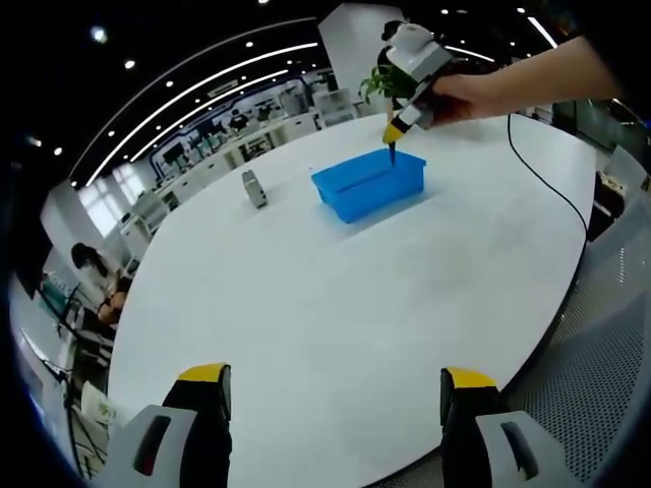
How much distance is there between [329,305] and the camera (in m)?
0.224

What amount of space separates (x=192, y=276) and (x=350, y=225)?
30.7cm

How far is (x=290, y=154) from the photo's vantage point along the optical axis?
72.8cm

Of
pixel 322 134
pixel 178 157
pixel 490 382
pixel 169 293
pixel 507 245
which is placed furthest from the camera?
pixel 178 157

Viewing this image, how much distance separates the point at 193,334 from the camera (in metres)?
0.241

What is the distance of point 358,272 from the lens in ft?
0.799

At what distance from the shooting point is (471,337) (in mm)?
156

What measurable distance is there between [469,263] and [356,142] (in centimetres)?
56.7

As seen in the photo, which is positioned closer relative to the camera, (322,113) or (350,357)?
(350,357)

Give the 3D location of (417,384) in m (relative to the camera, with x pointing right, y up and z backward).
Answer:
(0.064, -0.097, -0.145)

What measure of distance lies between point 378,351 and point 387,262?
0.344 ft

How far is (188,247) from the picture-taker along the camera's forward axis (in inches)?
17.17

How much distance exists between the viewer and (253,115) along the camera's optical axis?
12.967 feet

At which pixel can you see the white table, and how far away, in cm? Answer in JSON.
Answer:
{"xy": [337, 295], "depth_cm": 23.0}

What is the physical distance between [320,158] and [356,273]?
46.9cm

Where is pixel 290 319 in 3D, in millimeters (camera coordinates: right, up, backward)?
(-51, -60, -223)

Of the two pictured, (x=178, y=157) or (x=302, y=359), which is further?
(x=178, y=157)

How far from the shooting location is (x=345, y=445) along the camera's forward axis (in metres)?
0.124
